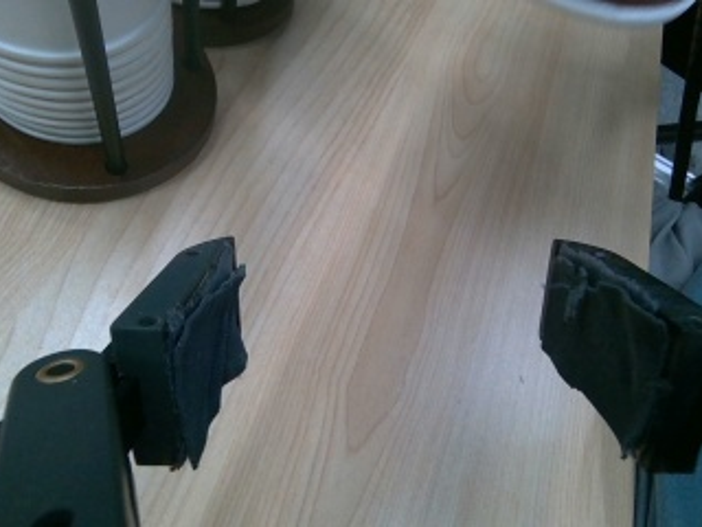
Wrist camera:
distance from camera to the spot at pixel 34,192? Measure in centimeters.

18.1

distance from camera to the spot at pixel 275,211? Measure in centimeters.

21.3

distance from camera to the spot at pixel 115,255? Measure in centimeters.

18.5

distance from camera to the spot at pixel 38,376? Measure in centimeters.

6.4

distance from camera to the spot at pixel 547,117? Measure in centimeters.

29.4

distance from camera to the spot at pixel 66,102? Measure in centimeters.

16.5

